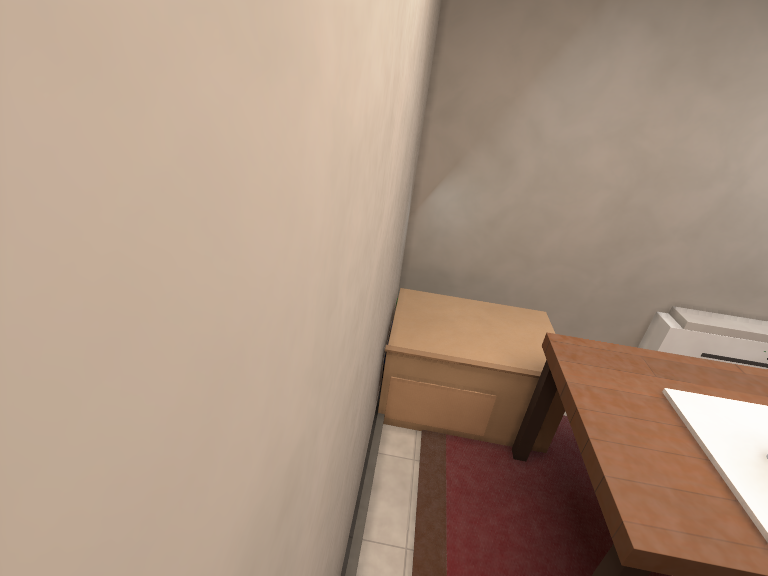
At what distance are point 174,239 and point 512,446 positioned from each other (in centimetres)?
238.8

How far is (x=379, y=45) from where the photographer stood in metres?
0.498

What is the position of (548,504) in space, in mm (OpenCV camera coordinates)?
(801, 1054, 1923)

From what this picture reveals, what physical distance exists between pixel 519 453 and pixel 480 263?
124.4 centimetres

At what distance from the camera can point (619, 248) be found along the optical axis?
8.488 feet

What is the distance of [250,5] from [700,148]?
2886 millimetres

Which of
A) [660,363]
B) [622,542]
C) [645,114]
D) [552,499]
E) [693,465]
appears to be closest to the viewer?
[622,542]

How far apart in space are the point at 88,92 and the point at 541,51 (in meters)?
2.573

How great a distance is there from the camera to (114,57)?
0.106 m

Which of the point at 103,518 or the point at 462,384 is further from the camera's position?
the point at 462,384

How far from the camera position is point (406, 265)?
285.0 centimetres

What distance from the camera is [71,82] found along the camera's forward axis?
0.095 metres

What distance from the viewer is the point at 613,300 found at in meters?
2.759

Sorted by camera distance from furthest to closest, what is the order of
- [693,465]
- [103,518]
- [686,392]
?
[686,392] → [693,465] → [103,518]

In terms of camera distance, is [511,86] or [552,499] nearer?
[552,499]

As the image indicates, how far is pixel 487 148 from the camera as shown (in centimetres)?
241.6

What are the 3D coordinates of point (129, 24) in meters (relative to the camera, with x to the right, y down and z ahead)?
(-0.070, -0.073, 0.109)

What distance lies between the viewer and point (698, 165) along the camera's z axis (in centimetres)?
230.4

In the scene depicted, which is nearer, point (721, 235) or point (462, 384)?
point (462, 384)

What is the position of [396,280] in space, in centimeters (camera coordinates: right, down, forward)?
(7.2, -4.3, 228.6)

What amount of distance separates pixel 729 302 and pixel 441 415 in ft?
7.053

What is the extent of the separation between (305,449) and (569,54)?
2.482m

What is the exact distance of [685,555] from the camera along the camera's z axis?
997 mm
